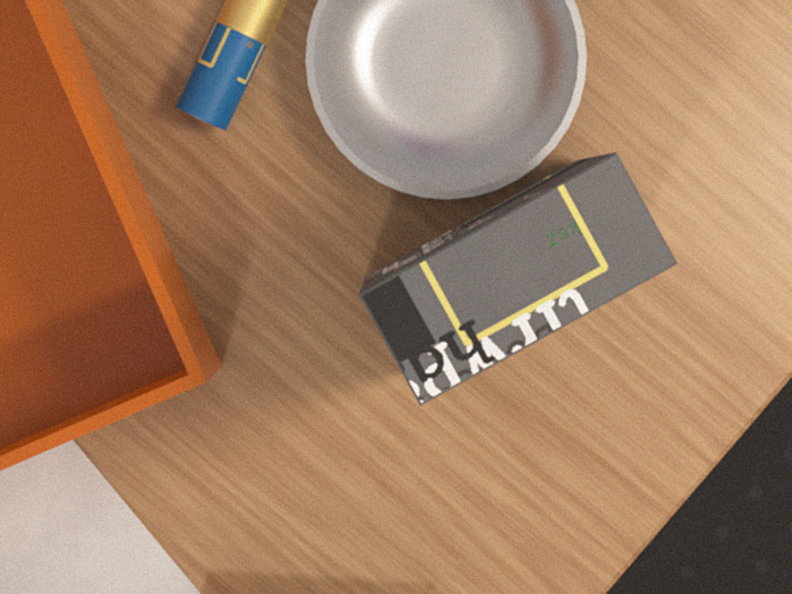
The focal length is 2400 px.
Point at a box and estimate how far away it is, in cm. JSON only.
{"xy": [515, 274], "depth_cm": 74.9}
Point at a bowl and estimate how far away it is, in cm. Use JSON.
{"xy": [445, 87], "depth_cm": 90.5}
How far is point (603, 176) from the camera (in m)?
0.75
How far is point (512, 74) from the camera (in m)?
0.90
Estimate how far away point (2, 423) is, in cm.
91.0
